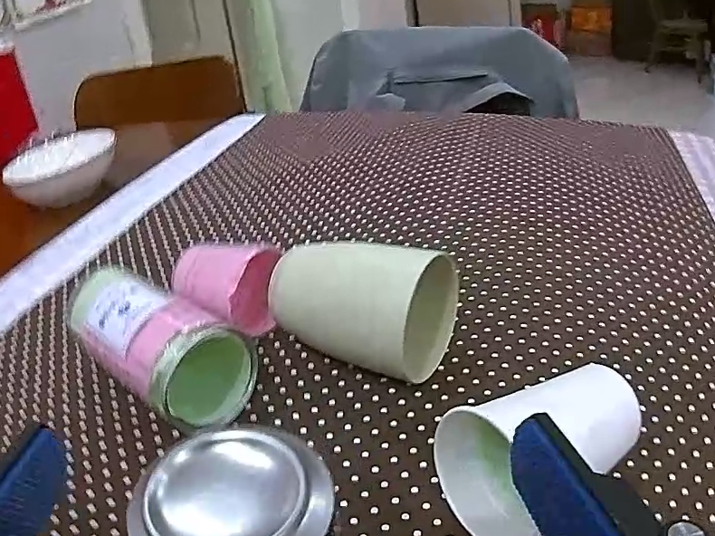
### Calling sorted(objects, key=lambda o: o.y) on pixel coordinates with y pointing down, which is first, the beige cup at [372, 305] or the white paper cup at [593, 407]?
the beige cup

### If the arm slides the white paper cup at [593, 407] to the right in the image, does that move it toward or away from the pink cup at [221, 276]?
away from

### If someone said the white paper cup at [593, 407] is nearer the camera than the pink cup at [221, 276], would they be wrong or right?
right

### From the camera's view, which side of the white paper cup at [593, 407] should you push, left or right, to slide it toward the beige cup at [372, 305]?
right

### If the items were listed from top to bottom as they appear in the image, would the white paper cup at [593, 407] come before the pink cup at [221, 276]?
no

### If this photo were rotated 90 degrees counterclockwise, would the pink cup at [221, 276] end up nearer the top or bottom?
bottom

